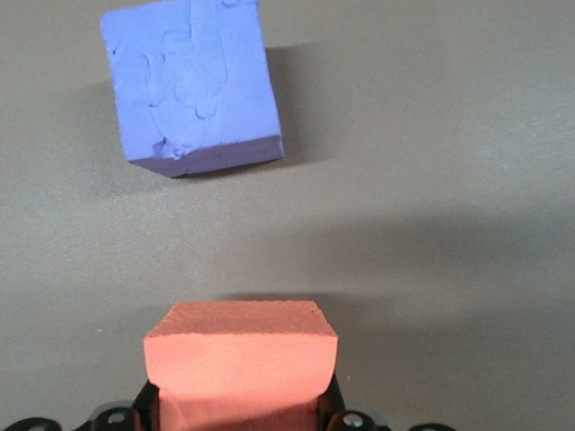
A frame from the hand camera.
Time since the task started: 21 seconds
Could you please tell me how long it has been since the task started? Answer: 21 seconds
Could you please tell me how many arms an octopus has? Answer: Eight arms
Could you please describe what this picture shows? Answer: A black gripper at the bottom edge has an orange-red block between its jaws, and a purple-blue block sits on a plain grey surface ahead of it.
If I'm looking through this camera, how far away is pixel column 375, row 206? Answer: The camera is 21.9 cm from pixel column 375, row 206.
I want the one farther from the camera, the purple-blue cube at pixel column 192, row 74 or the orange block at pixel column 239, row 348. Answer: My answer is the purple-blue cube.
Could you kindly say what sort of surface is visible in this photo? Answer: It is a plain, smooth grey surface.
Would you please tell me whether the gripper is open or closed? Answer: It looks closed around the orange-red block.
